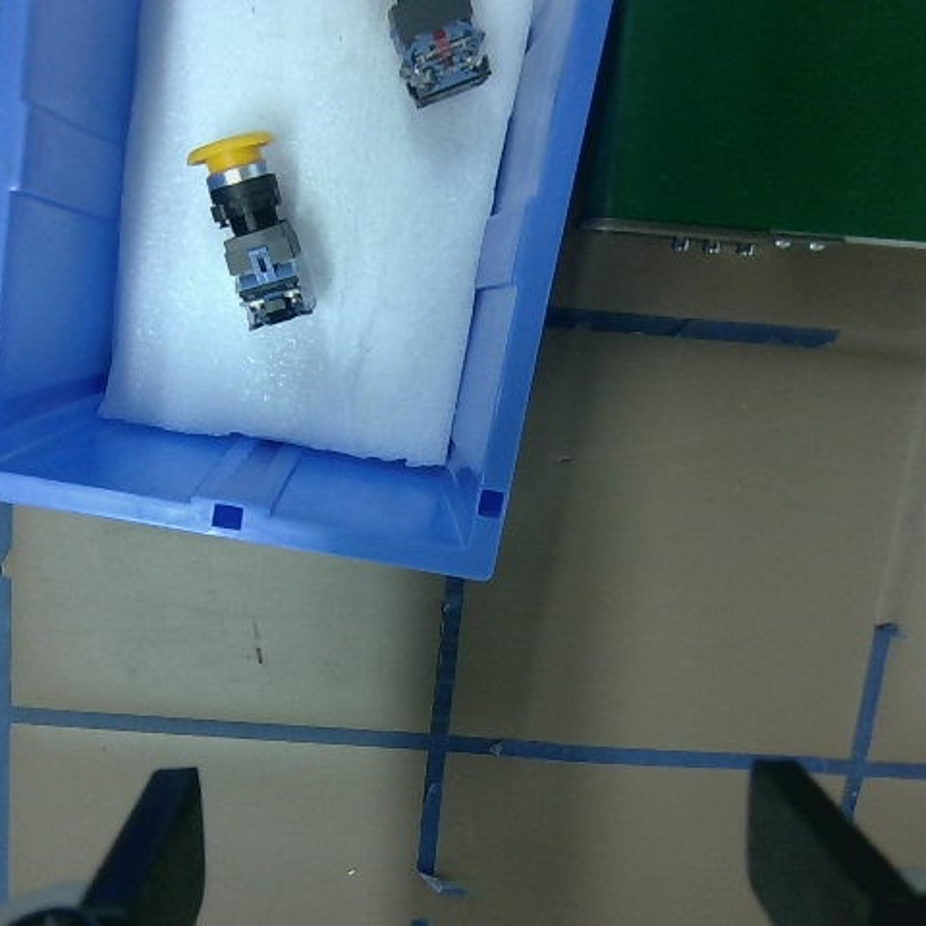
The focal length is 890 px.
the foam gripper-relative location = Left: 2.0 cm, up: 15.7 cm and forward: 26.1 cm
